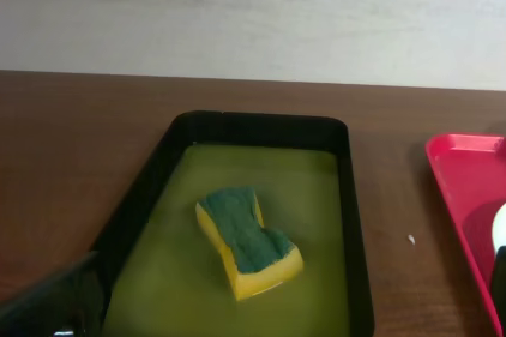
Could you work out how far sideways the hand has to go to line up with the red tray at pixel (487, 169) in m?
Answer:
right: 0.204
Is the sponge on the gripper's right or left side?
Answer:
left
How far away along the pointing direction is the red tray from the gripper fingertips in m?
Answer:
0.299
Along the gripper's forward direction, how far do the fingertips have left to the sponge in m?
Answer:
0.147
